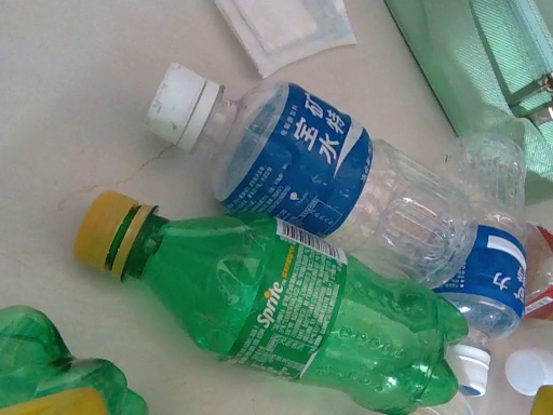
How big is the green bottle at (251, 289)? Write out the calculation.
True size ≈ 14.9 cm
Opposite edges: (79, 231), (443, 354)
Size in the image = √((443 - 79)² + (354 - 231)²) = 384 px
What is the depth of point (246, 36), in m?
0.235
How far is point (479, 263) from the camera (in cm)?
22.9
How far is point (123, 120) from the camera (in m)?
0.191
